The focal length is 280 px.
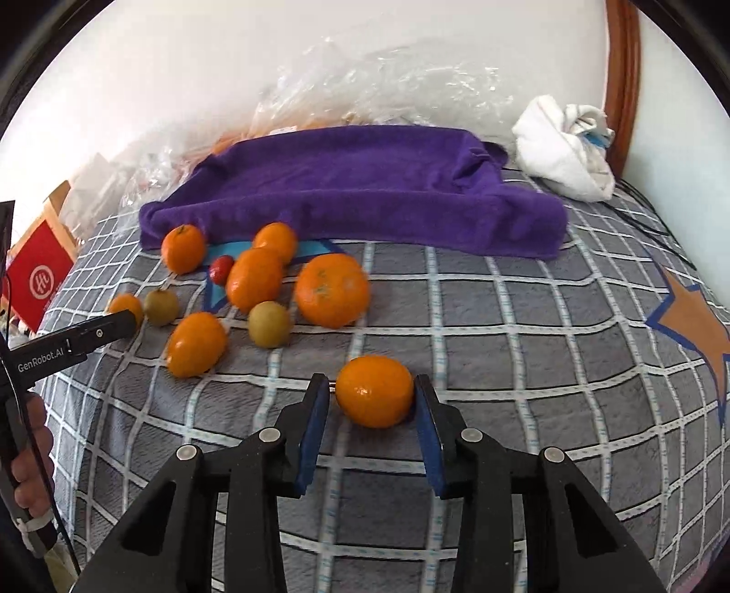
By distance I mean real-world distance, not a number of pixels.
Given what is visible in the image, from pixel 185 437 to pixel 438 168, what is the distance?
0.33 meters

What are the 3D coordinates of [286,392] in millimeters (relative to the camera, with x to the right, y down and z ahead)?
(-41, 40, 131)

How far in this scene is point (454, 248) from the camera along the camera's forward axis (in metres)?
0.19

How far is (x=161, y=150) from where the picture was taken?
32.4cm

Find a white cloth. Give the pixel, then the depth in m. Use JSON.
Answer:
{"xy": [566, 154], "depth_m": 0.210}

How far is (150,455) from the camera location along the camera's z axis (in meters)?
0.10

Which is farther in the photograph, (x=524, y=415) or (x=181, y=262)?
(x=181, y=262)

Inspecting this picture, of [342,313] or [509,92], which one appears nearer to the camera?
[342,313]

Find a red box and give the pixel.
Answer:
[39,283]

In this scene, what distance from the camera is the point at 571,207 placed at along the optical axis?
0.747 feet

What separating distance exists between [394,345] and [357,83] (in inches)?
17.24

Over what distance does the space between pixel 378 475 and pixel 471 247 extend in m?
0.16

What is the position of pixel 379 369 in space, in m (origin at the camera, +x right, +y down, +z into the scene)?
(0.004, 0.023, 0.109)

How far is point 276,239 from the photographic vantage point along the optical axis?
17.9cm

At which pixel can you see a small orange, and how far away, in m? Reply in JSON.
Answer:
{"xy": [374, 391], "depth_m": 0.103}

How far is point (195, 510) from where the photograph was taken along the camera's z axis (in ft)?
0.15

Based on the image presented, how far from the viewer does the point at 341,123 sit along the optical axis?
1.218 ft

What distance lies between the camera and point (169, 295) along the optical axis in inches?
6.48

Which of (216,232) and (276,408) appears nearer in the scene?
(276,408)

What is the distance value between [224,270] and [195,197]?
171 mm
